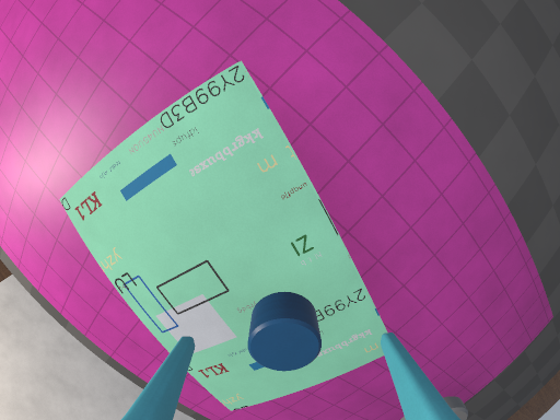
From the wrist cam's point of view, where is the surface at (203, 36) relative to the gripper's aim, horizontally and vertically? Left 4.7 cm; up 14.5 cm
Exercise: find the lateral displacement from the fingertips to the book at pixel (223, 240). Left 3.1 cm
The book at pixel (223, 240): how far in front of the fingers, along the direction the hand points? ~3.5 cm
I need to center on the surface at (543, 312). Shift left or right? Right
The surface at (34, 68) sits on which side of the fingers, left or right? Left
